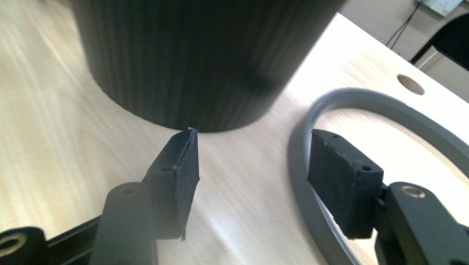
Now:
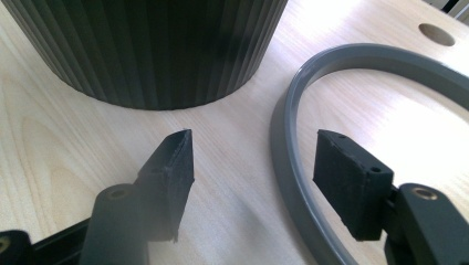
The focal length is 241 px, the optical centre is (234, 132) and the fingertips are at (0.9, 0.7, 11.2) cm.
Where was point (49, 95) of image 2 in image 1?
[100, 111]
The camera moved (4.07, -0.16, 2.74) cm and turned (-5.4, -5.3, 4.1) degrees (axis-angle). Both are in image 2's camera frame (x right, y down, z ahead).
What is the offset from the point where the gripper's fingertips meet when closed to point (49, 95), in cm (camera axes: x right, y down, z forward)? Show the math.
Match in image 1: (100, 111)
Lens distortion: small
Corrected for the turn = (100, 111) rotated by (5.4, 5.3, -4.1) degrees = (125, 98)
Parallax in x = 125 - 49 = 76 px
Pixels from centre = 125 - 234 = -109 px
Depth = (focal length · move right - pixels from centre · move ahead) / parallax = (241 · 4.07 - (-109) · 2.74) / 76 = (980.87 - (-298.66)) / 76 = 1279.53 / 76 = 16.8 cm
Right of the camera = (x - centre x) · depth / focal length = (49 - 234) · 16.8 / 241 = -12.9 cm
Down from the camera = (y - centre y) · depth / focal length = (95 - 132) · 16.8 / 241 = -2.6 cm
From the fingertips = (right, down, depth) - fingertips = (-12.9, -2.6, 16.8) - (0.9, 0.7, 11.2) = (-13.8, -3.3, 5.6) cm
Between the fingers? no
